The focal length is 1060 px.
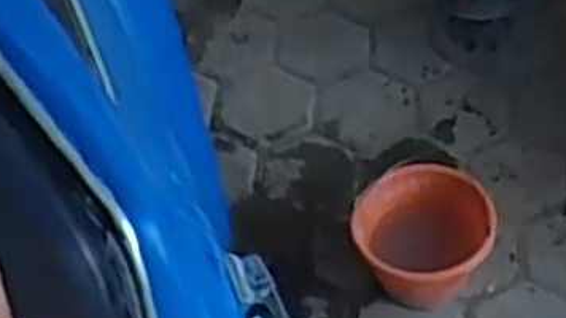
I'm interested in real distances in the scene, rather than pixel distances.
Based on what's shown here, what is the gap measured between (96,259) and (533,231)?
1158mm

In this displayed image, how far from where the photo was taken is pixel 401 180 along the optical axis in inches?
68.47

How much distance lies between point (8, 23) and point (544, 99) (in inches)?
51.72

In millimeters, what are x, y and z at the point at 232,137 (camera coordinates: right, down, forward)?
(-93, -40, 2043)

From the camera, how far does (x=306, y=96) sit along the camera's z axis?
2065mm

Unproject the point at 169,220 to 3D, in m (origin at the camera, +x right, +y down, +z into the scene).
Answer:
(-0.087, 0.048, 0.837)

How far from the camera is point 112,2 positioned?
1363 millimetres

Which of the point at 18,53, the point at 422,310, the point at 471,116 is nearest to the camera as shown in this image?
the point at 18,53

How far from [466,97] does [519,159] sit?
0.181 m

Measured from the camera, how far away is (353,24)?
6.995ft

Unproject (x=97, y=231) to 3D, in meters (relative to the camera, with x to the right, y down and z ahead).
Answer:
(-0.128, 0.051, 0.764)

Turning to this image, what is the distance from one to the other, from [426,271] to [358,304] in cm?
20.3

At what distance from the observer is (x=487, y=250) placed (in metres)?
1.631

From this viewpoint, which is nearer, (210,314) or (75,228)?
(75,228)

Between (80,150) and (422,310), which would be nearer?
(80,150)

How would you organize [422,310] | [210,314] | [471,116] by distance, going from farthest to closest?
[471,116] → [422,310] → [210,314]

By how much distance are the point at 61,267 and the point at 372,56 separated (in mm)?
1456

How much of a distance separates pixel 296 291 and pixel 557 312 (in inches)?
17.40

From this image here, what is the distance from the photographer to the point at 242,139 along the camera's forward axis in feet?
6.694

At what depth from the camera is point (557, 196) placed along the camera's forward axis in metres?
1.785

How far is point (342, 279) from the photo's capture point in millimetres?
1828

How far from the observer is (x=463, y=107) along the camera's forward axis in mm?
1956
